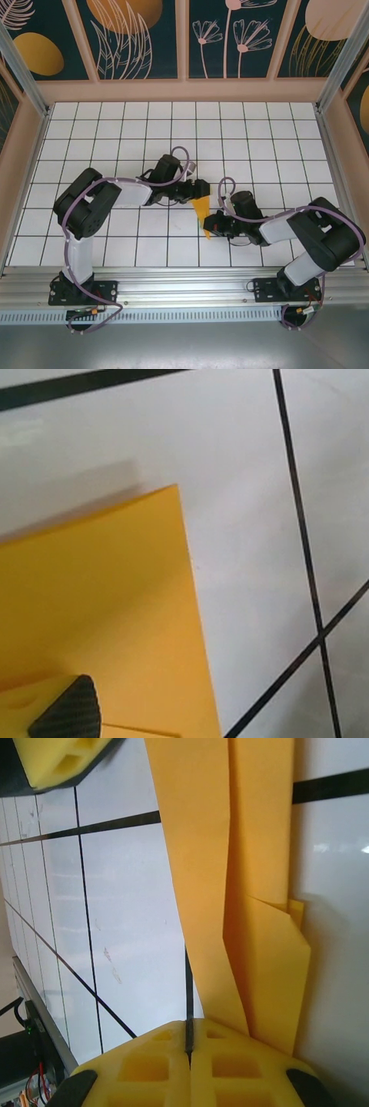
Quick one: depth of the spot at pixel 233,633?
14.5cm
How much more distant from the viewpoint is the spot at pixel 330,475 than the spot at pixel 43,520?
7.7cm
The spot at pixel 143,711 vs the orange-yellow paper near 38,601: how much deeper into the scene is the first?
2.1cm
Which is the more distant of the spot at pixel 109,734 and the spot at pixel 252,382?
the spot at pixel 252,382
From the camera, how far is the spot at pixel 343,428?
18.2cm
